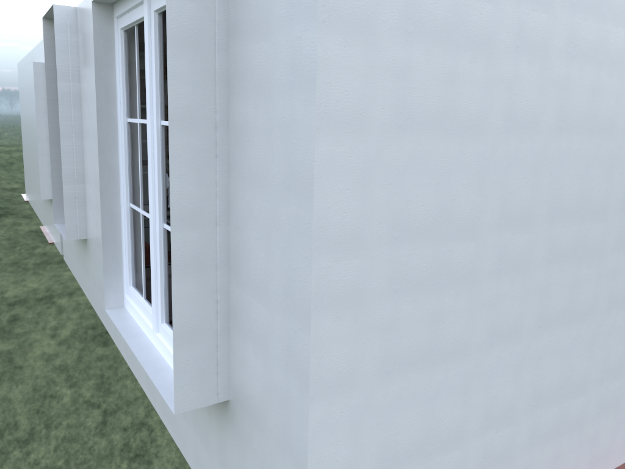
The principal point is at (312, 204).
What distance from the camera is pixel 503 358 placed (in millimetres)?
2448

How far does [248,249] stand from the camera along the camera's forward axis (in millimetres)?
2244

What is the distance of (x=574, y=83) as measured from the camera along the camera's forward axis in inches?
95.4

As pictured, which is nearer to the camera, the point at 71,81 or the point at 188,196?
the point at 188,196

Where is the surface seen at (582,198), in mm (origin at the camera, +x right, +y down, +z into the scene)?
(1294, -29, 2589)

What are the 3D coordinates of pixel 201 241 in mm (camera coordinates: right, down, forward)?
(-480, 161, 2341)

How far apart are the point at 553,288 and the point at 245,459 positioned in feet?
5.38

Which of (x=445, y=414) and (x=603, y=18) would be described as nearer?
(x=445, y=414)

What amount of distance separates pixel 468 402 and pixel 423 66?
146cm

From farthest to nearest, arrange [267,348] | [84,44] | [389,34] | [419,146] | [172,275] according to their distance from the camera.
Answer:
[84,44]
[172,275]
[267,348]
[419,146]
[389,34]

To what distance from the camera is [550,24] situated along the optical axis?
227cm

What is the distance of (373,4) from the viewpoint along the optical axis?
5.86 ft

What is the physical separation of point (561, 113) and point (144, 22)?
6.90ft

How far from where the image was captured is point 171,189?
2.24 meters

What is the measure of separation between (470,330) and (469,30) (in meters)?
1.22

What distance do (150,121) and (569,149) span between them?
2084mm

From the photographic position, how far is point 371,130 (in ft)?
6.11

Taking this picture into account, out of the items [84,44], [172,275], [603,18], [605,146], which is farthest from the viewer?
[84,44]

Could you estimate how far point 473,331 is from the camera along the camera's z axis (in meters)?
2.31

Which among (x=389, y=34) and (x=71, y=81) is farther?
(x=71, y=81)

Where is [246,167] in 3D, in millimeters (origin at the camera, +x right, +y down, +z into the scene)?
(-267, -149, 2202)

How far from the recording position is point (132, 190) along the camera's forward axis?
11.7ft

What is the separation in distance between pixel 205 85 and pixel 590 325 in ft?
7.41
